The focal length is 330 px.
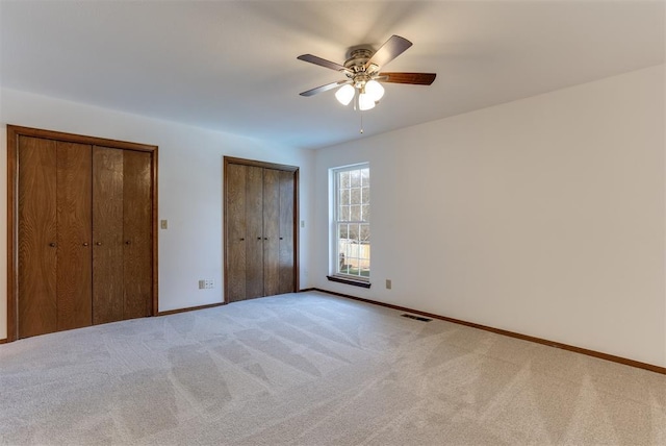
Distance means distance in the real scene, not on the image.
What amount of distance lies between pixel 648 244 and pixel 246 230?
4378 millimetres

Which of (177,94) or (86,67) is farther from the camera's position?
(177,94)

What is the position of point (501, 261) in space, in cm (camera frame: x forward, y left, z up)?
(348, -175, -40)

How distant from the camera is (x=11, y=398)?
215 cm

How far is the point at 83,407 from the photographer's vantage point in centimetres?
205

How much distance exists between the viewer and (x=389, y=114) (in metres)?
3.75

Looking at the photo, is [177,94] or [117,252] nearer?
[177,94]

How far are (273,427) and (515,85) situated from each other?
3261mm

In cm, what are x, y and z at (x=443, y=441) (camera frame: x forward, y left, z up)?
(176, -58, -115)

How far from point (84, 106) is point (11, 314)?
7.08 feet

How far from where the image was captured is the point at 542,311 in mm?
3193

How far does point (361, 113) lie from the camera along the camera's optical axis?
3.73 metres

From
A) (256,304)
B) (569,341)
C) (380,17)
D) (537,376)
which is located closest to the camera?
(380,17)

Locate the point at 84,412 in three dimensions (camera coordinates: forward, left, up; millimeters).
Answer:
(2012, 1491, -1135)

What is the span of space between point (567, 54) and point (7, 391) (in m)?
4.54

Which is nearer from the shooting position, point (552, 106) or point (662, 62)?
point (662, 62)

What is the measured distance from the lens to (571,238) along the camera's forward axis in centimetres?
302

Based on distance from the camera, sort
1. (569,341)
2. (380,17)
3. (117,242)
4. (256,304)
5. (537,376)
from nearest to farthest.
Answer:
(380,17) < (537,376) < (569,341) < (117,242) < (256,304)

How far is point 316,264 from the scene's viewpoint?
5.63m

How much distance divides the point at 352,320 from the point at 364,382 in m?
1.49

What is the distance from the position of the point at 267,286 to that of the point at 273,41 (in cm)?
363

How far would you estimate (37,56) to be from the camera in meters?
2.48

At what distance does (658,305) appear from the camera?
2.61 m
